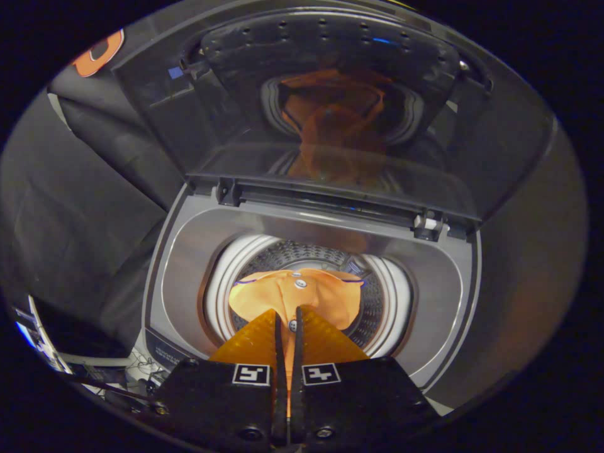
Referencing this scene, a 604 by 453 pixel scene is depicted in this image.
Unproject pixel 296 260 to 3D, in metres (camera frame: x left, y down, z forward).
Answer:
(0.007, 0.054, 0.273)

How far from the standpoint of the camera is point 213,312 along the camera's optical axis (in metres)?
0.236

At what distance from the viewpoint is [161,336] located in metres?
0.153

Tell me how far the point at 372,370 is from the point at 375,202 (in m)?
0.167

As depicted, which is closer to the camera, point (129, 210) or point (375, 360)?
point (375, 360)

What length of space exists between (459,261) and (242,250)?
271 millimetres

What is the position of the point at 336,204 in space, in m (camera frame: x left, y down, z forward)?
(-0.036, -0.026, 0.206)

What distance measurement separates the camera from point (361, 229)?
19.9cm

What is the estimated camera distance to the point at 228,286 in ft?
0.842

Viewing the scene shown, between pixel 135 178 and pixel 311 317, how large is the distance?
944mm

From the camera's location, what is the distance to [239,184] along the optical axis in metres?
0.211

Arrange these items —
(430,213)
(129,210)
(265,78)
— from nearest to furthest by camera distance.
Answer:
(265,78), (430,213), (129,210)

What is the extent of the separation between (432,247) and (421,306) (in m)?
0.083

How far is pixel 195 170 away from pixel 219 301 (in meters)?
0.199

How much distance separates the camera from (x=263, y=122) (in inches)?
5.47

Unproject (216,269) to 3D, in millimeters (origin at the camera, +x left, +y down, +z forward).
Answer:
(121, 71, 265)

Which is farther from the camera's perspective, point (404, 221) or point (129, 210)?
point (129, 210)

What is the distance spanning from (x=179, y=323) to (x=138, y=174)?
2.701 feet

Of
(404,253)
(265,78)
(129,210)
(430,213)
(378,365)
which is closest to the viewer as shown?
(378,365)

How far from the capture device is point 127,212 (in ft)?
2.214

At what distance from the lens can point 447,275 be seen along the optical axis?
0.168 meters

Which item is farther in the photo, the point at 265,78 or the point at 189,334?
the point at 189,334

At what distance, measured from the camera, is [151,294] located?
17.4cm
